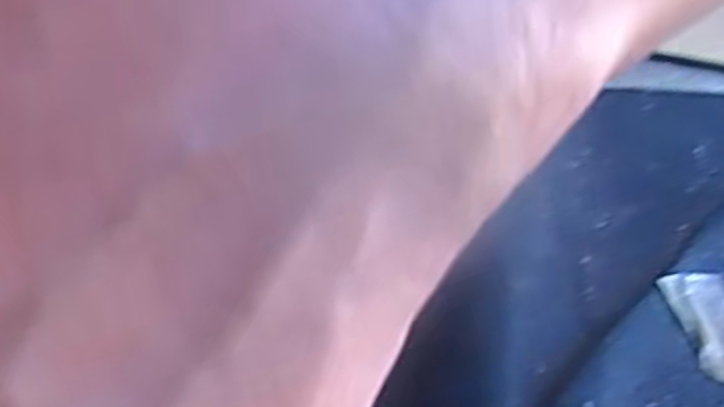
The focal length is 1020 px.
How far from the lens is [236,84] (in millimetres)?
87

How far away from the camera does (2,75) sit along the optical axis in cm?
8.6

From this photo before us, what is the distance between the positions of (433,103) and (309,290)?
2.0 cm

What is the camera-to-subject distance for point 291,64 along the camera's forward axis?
8.7 centimetres

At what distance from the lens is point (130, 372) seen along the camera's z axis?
0.089 m

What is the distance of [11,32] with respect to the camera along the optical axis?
86 millimetres

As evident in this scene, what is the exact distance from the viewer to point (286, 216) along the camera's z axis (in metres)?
0.090

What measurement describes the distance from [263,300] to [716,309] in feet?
1.754

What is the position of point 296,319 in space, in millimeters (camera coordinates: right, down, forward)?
(-6, 11, 93)

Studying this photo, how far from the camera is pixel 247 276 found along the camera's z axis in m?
0.090

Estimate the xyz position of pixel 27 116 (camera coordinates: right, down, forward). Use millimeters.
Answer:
(-28, -7, 86)

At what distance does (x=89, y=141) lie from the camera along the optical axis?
0.283ft

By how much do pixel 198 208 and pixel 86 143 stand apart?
0.035 feet

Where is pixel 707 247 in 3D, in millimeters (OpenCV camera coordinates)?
(205, 27, 613)

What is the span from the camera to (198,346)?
90 millimetres
